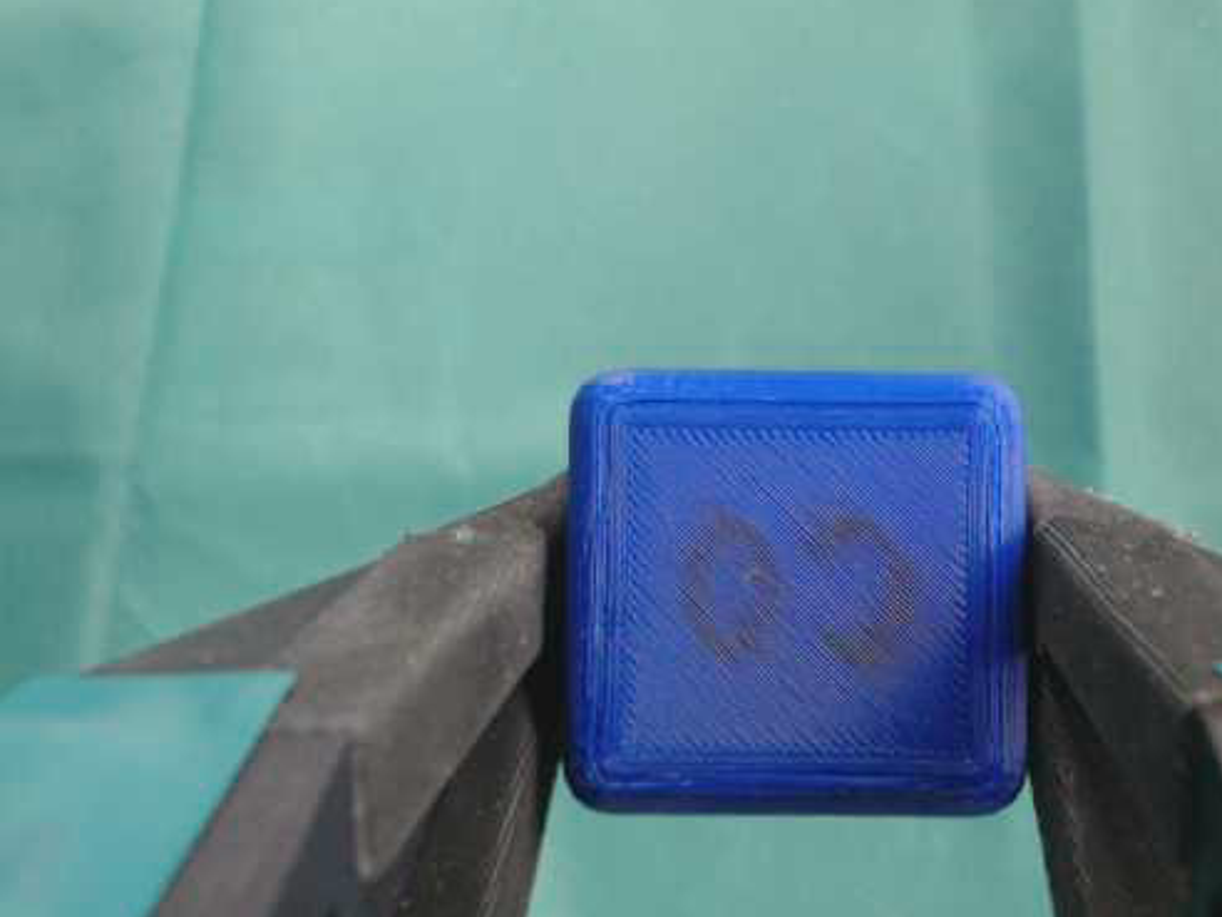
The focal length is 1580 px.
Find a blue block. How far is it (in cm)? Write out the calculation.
Location: (798, 545)
Edge pixels: (570, 591), (1019, 591)
Apparent span = 1019 - 570 = 449 px
Actual span ≈ 4.1 cm
Depth = focal length × actual span / apparent span = 1580 × 4.1 / 449 = 14.4 cm
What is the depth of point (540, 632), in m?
0.138
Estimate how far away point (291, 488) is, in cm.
38.8
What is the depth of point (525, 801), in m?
0.141
